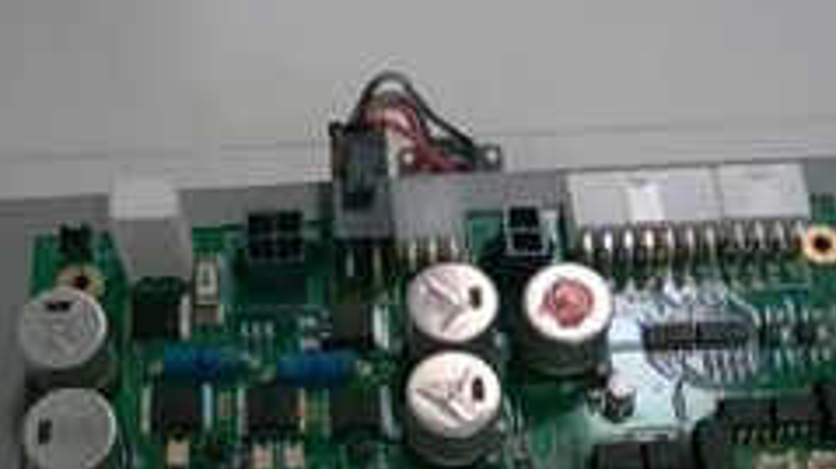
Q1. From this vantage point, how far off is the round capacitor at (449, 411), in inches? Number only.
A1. 10.0

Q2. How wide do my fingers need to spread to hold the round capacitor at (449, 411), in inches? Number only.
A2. 0.7

